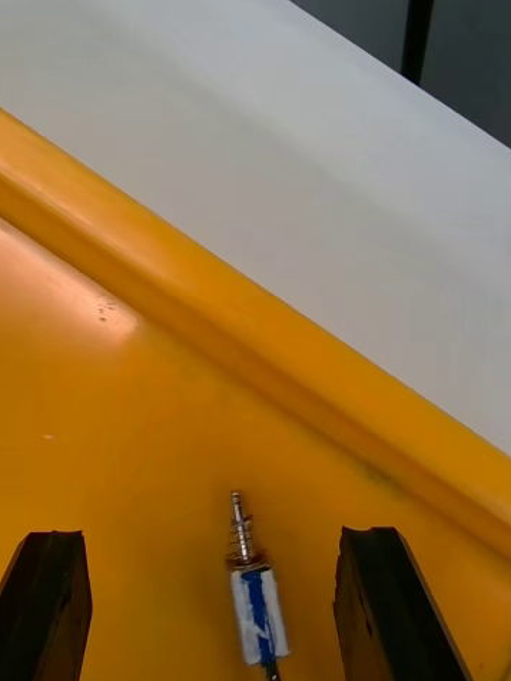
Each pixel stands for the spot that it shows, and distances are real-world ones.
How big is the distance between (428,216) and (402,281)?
0.03 m

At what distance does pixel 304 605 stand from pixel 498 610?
7.5cm

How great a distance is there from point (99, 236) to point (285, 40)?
142 millimetres

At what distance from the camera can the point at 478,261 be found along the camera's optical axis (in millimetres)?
237

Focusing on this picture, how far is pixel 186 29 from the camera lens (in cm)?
21.8

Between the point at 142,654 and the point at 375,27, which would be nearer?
the point at 142,654

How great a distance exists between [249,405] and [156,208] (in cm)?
8.3

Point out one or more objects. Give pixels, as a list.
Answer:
- large yellow plastic bin (173, 311)

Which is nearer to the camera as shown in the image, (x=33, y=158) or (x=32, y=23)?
(x=33, y=158)

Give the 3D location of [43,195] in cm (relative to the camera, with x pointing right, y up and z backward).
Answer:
(-5.4, 3.7, -13.7)

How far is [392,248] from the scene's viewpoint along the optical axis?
0.754ft

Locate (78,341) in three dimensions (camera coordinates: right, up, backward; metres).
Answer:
(-0.065, 0.000, -0.203)

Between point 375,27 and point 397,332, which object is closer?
point 397,332

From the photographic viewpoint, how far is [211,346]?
0.20 metres

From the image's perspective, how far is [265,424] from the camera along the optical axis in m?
0.21

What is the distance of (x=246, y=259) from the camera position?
21.8 cm

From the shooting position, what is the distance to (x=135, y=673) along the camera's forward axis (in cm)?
20.1

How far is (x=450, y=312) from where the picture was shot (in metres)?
0.23
